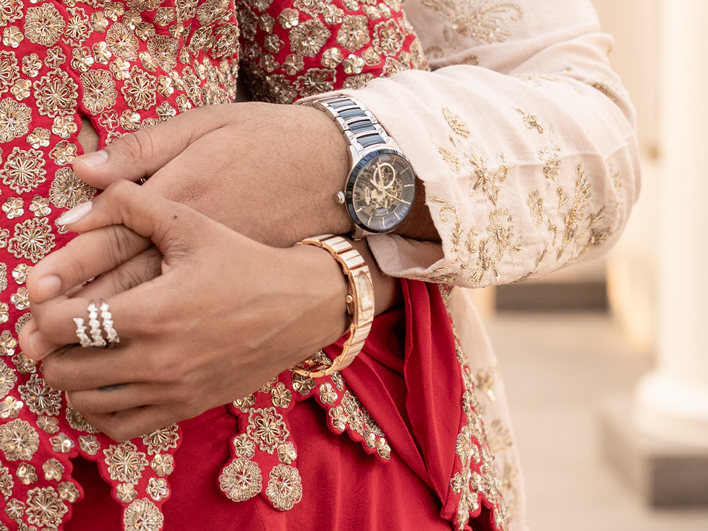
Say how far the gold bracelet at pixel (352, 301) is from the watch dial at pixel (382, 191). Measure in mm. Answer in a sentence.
Going straight from the gold bracelet at pixel (352, 301) to the watch dial at pixel (382, 191) covers 51mm.
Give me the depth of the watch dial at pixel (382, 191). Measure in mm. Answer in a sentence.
From the look of it, the watch dial at pixel (382, 191) is 906mm from the camera.
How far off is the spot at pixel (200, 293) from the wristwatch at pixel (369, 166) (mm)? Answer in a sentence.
The real-world distance between the wristwatch at pixel (369, 166) and the spot at pixel (200, 293) is approximately 111mm.
